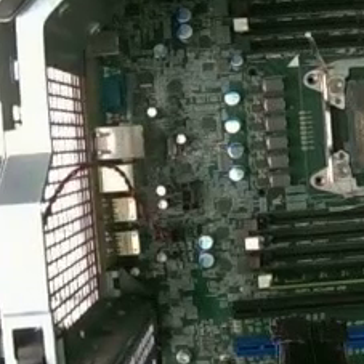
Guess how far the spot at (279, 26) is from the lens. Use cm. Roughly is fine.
approx. 34cm
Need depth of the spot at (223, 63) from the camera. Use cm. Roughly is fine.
approx. 35cm
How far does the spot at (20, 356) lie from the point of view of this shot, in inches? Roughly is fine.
approx. 8in
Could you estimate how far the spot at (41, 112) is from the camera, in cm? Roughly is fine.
approx. 22cm
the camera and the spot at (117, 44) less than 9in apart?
no
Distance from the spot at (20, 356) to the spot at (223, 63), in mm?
approx. 194mm
